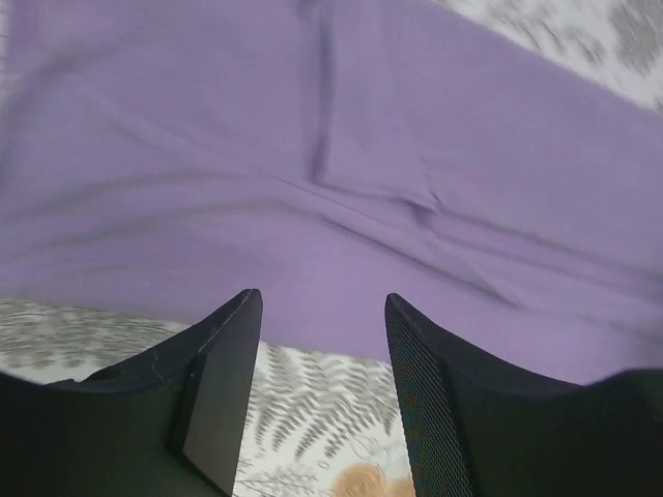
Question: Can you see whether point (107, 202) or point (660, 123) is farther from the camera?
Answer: point (660, 123)

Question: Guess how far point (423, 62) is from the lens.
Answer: 243 millimetres

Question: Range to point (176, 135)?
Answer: 213 millimetres

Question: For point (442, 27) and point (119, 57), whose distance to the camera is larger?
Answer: point (442, 27)

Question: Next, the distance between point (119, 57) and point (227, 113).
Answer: 57 millimetres

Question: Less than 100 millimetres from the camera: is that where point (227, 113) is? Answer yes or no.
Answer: no

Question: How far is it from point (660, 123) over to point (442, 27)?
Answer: 197 millimetres

